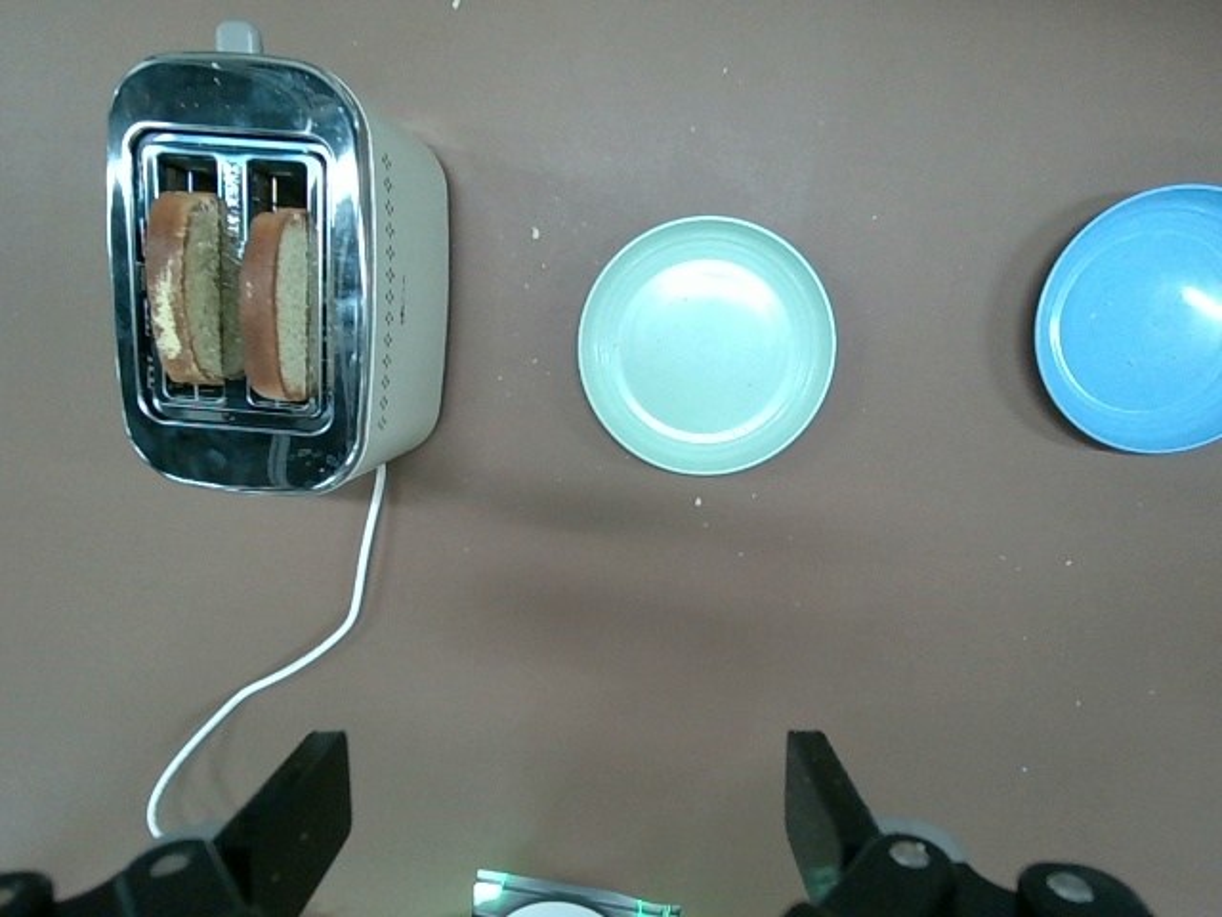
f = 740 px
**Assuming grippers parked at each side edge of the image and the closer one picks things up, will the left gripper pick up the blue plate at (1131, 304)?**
no

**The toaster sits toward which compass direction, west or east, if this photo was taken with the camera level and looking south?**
east

